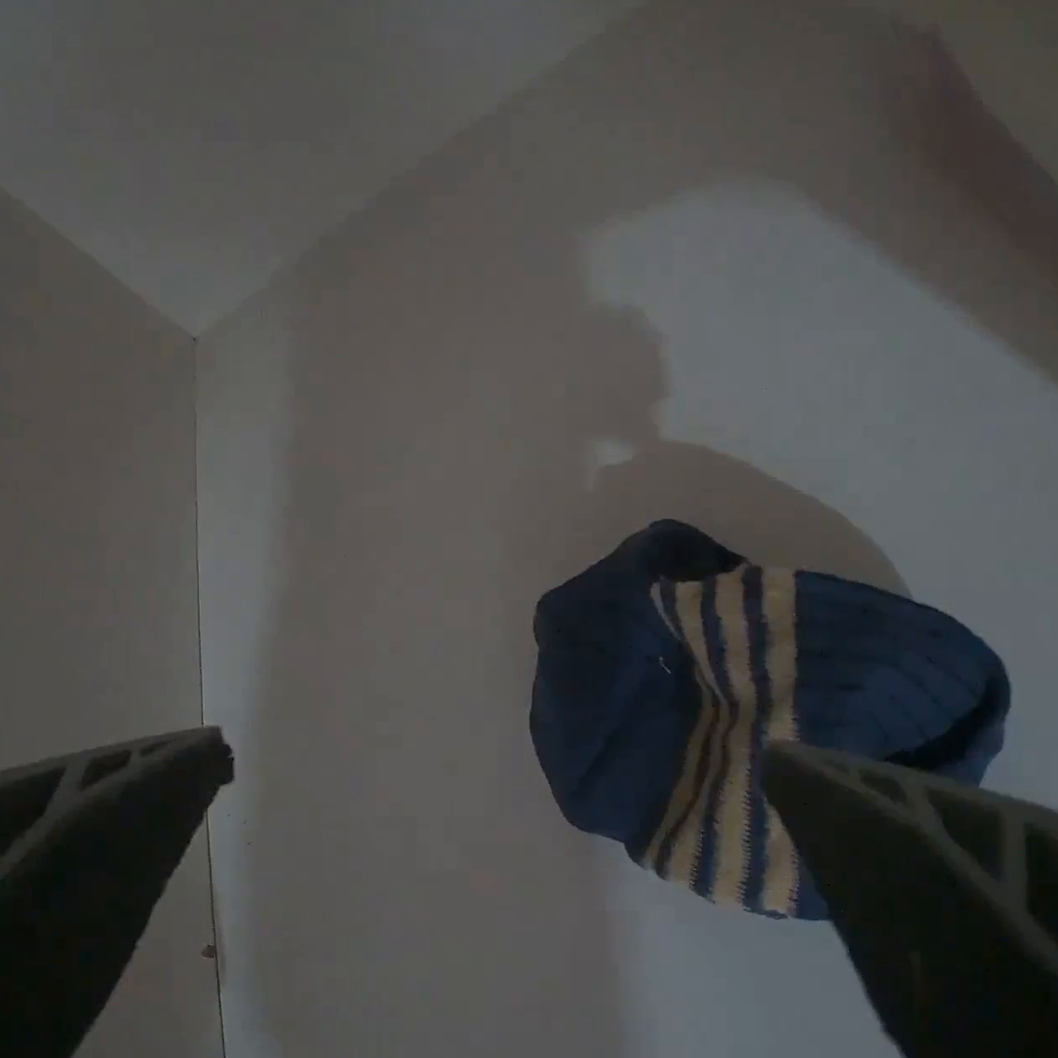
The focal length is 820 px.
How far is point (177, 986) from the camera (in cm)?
29.5
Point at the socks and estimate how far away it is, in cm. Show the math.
Location: (740, 712)
Opposite edges: (697, 895), (804, 570)
Span in pixels = sqrt((804 - 697)^2 + (895 - 570)^2) = 342 px
Physical span: about 8.3 cm
Depth = focal length * physical span / span in pixels = 820 * 8.3 / 342 = 19.9 cm
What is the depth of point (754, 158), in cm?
34.1
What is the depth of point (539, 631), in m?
0.258
